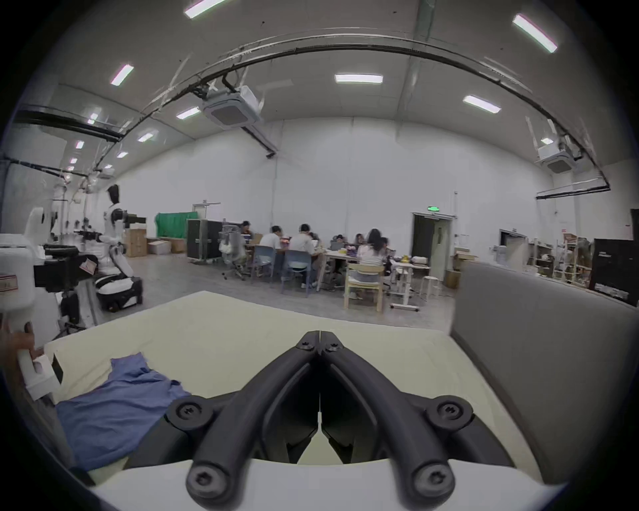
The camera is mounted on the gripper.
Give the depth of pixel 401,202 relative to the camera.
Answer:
552.2 centimeters.
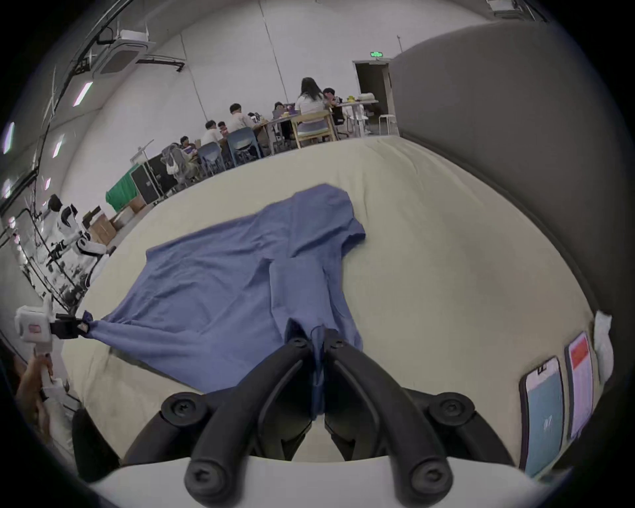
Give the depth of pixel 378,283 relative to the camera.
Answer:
25.0 centimeters.
